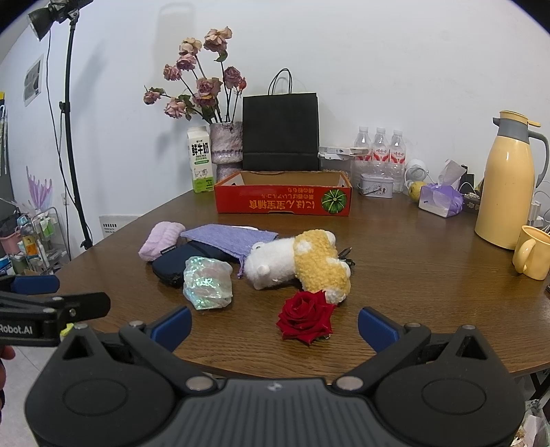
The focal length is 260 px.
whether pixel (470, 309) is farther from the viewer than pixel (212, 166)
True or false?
False
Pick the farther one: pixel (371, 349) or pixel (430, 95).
Pixel (430, 95) is more distant.
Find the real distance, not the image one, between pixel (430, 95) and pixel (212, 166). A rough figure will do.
About 852 mm apart.
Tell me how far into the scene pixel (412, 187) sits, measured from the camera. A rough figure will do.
I'd say 693 mm.
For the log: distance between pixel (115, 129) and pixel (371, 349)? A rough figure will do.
1378 mm or so.
